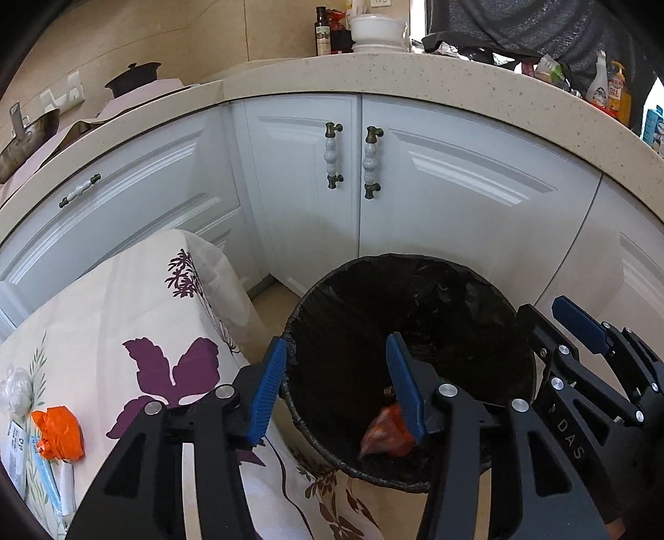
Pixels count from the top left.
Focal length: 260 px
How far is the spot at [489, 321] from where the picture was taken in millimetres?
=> 281 mm.
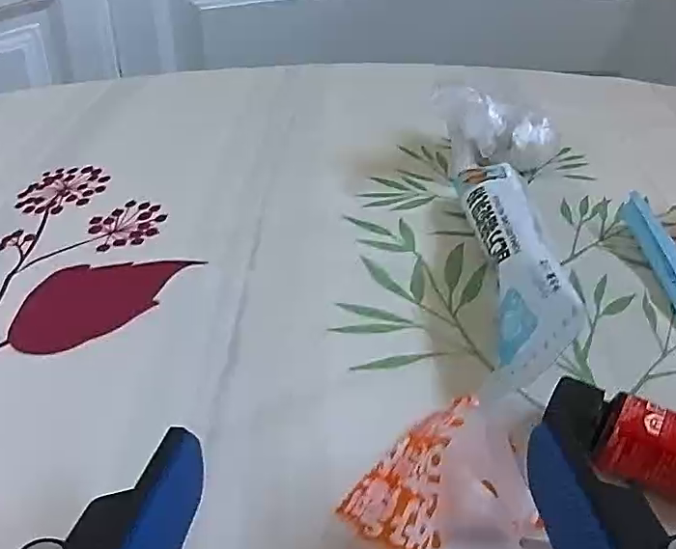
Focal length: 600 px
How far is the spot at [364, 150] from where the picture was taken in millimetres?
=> 323 mm.
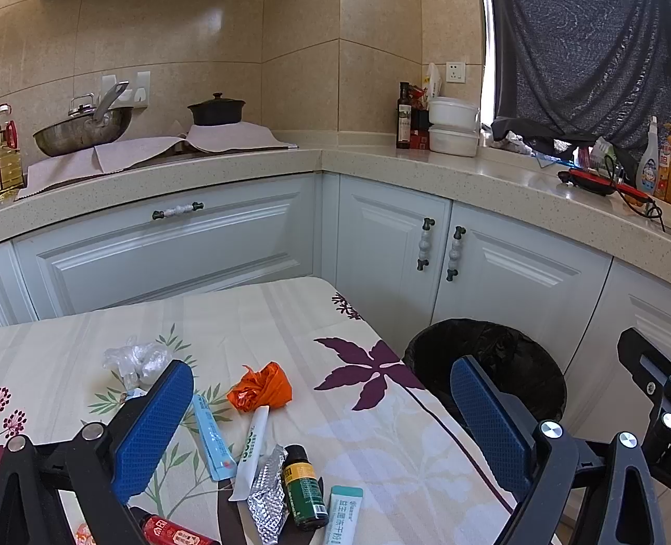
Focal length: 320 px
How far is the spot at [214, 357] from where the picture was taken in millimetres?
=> 336 mm.
